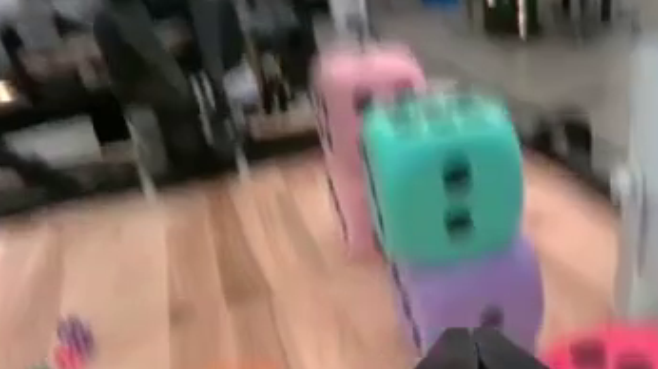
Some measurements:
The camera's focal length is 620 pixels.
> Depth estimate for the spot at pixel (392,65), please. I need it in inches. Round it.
19 inches
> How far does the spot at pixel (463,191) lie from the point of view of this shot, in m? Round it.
0.33 meters
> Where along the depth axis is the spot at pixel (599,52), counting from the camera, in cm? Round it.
445 centimeters
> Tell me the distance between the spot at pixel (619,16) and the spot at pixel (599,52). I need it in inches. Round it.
32 inches
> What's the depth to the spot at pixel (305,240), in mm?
585 millimeters
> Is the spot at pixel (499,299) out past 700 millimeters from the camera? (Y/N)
N
